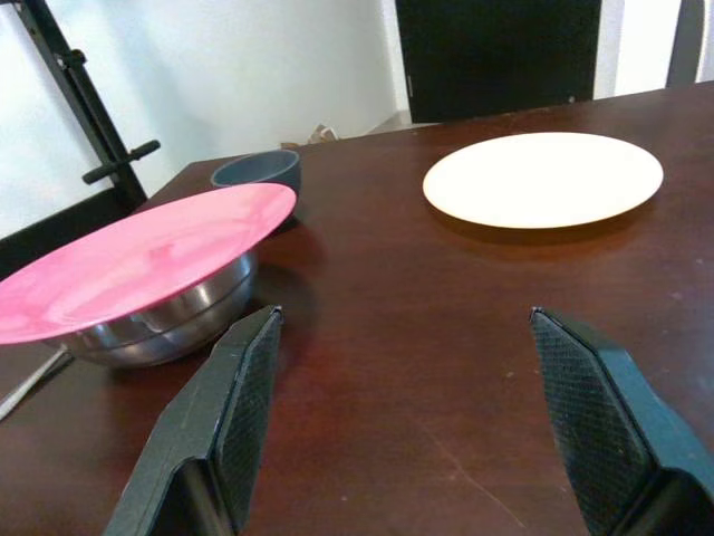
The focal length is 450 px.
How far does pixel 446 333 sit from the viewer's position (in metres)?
0.289

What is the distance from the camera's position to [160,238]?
1.251ft

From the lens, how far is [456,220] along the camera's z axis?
413mm

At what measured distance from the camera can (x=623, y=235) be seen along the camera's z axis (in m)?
0.335

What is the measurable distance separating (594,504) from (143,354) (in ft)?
0.882

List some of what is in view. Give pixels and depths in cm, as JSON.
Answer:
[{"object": "metal bowl", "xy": [169, 318], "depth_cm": 26.9}]

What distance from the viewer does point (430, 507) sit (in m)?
0.201

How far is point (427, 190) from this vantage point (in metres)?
0.434

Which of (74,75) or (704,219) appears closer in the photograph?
(704,219)

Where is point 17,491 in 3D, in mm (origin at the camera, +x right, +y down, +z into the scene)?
(-199, 133, 262)

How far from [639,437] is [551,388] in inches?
1.20

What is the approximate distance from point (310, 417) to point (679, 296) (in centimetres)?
23.3

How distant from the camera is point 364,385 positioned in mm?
272

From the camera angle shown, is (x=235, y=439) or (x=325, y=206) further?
(x=325, y=206)

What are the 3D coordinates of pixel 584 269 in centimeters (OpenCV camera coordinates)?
(15.6, 0.5, 31.0)

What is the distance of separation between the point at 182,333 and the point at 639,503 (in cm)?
26.1

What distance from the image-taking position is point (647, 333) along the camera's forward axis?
25.3 centimetres

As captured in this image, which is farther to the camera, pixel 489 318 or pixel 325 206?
pixel 325 206
